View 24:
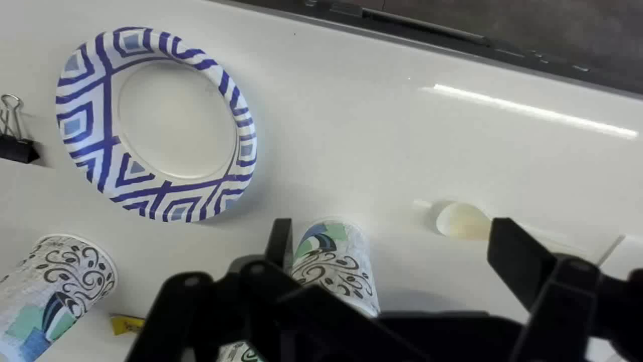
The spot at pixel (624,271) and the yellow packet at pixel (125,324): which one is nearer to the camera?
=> The spot at pixel (624,271)
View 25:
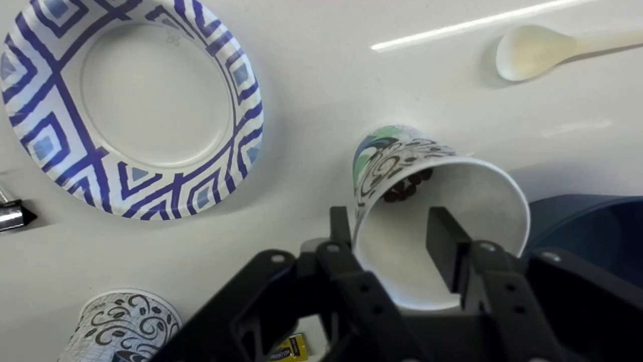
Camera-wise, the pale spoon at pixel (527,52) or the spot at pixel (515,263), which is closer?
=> The spot at pixel (515,263)
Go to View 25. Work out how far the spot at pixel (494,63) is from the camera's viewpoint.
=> About 10.1 inches
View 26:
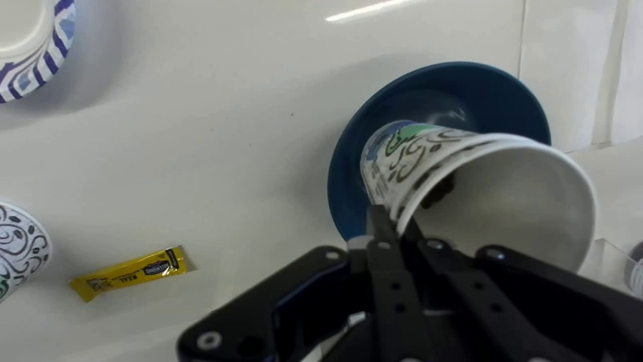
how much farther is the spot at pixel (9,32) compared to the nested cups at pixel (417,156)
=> About 3.7 inches
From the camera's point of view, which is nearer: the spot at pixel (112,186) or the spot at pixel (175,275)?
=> The spot at pixel (112,186)
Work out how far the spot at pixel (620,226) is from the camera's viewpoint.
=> About 16.3 inches
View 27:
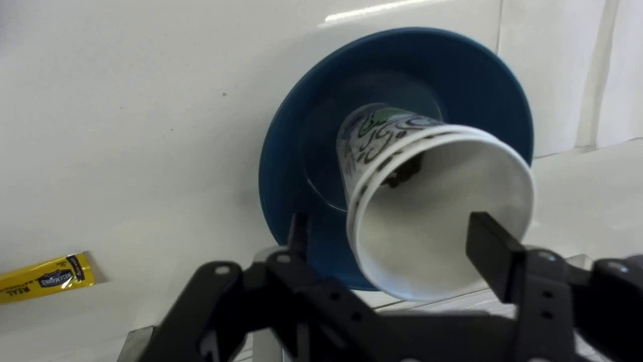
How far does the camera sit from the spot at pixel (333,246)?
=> About 11.0 inches
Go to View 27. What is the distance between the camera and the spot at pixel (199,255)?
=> About 12.2 inches
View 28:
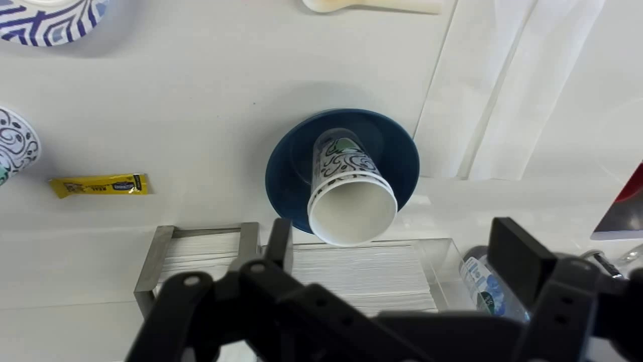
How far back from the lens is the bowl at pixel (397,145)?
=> About 17.4 inches
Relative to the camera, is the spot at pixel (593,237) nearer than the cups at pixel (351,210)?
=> No
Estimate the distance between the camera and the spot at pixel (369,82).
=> About 16.5 inches
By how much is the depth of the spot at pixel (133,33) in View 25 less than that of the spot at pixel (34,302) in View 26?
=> 5.2 inches
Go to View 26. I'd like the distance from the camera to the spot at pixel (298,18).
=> About 11.0 inches
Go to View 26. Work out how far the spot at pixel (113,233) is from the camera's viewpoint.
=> About 13.5 inches
